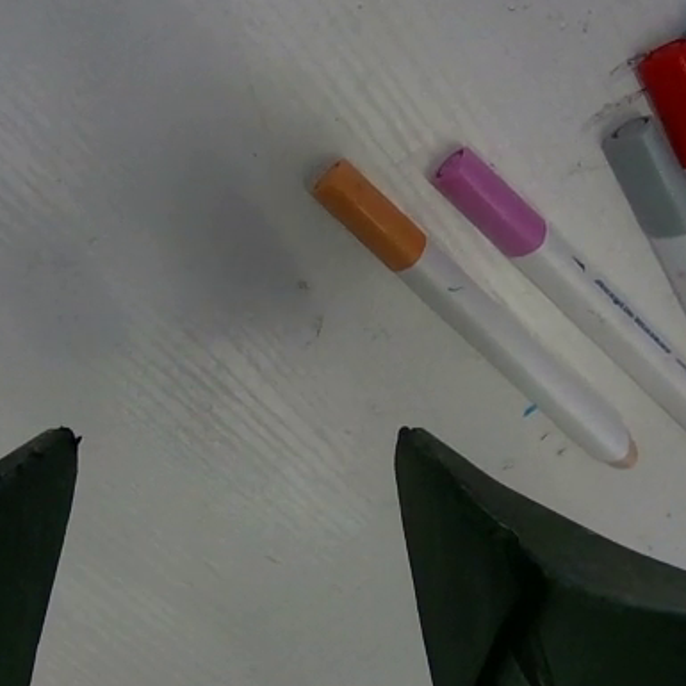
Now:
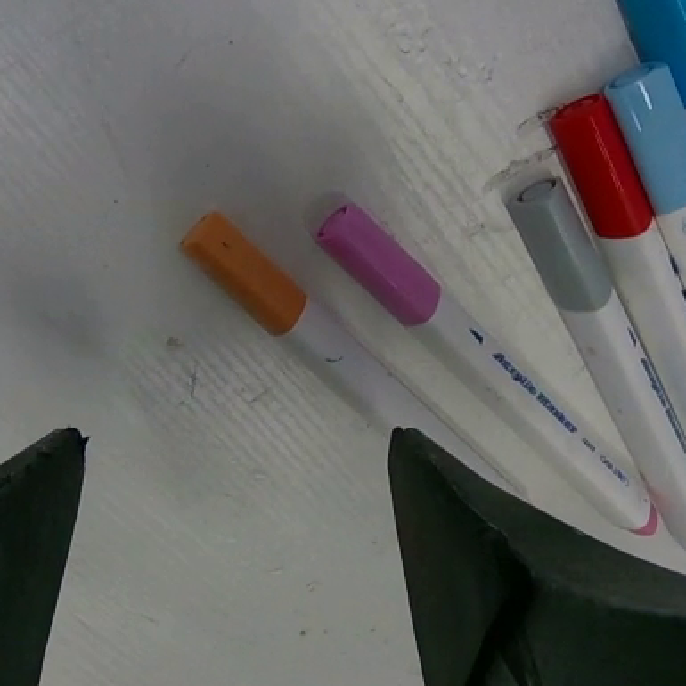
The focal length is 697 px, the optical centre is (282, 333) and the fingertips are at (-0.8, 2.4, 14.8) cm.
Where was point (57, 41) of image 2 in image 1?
[208, 14]
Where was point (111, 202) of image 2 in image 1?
[250, 156]
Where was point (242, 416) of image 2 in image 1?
[364, 352]
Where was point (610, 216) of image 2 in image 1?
out of view
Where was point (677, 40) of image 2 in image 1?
out of view
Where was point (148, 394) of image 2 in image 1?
[277, 337]
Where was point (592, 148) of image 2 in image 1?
[680, 86]
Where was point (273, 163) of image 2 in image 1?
[396, 113]
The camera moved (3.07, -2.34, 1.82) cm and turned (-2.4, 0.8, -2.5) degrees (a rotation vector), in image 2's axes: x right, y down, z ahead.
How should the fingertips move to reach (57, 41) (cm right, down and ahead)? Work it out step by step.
Match in image 1: (208, 14)
Lens distortion: small
Without the rotation = (208, 14) rotated by (2.4, -0.8, 2.5) degrees = (211, -26)
Shift in x = 211 - 57 = 154 px
Pixels from centre = 211 - 282 = -71 px
Depth = (focal length * move right - pixels from centre * move ahead) / shift = (697 * 3.07 - (-71) * 1.82) / 154 = (2139.79 - (-129.22)) / 154 = 2269.01 / 154 = 14.7 cm
Right of the camera = (x - centre x) * depth / focal length = (57 - 282) * 14.7 / 697 = -4.7 cm
Down from the camera = (y - centre y) * depth / focal length = (41 - 333) * 14.7 / 697 = -6.2 cm
Offset = (right, down, depth) - fingertips = (-4.7, -6.2, 14.7) - (-0.8, 2.4, 14.8) = (-3.9, -8.6, -0.1) cm
Between the fingers? no
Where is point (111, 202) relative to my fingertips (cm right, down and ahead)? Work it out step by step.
Match in image 1: (250, 156)
Lens distortion: small
Without the rotation = (250, 156) rotated by (2.4, -0.8, 2.5) degrees = (248, 123)
Shift in x = 248 - 111 = 137 px
Pixels from centre = 248 - 282 = -34 px
Depth = (focal length * move right - pixels from centre * move ahead) / shift = (697 * 3.07 - (-34) * 1.82) / 137 = (2139.79 - (-61.88)) / 137 = 2201.67 / 137 = 16.1 cm
Right of the camera = (x - centre x) * depth / focal length = (111 - 282) * 16.1 / 697 = -3.9 cm
Down from the camera = (y - centre y) * depth / focal length = (202 - 333) * 16.1 / 697 = -3.0 cm
Offset = (right, down, depth) - fingertips = (-3.9, -3.0, 16.1) - (-0.8, 2.4, 14.8) = (-3.1, -5.4, 1.3) cm
Between the fingers? no
